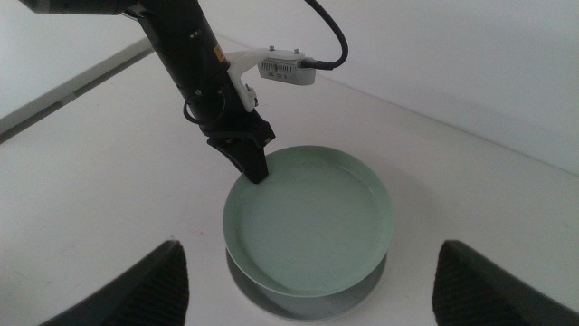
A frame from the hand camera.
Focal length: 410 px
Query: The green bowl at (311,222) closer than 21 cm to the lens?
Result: no
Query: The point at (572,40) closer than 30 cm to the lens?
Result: no
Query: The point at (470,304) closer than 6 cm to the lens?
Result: no
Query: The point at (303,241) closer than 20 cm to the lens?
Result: no
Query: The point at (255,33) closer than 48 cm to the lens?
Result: no
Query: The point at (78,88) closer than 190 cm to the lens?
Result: yes
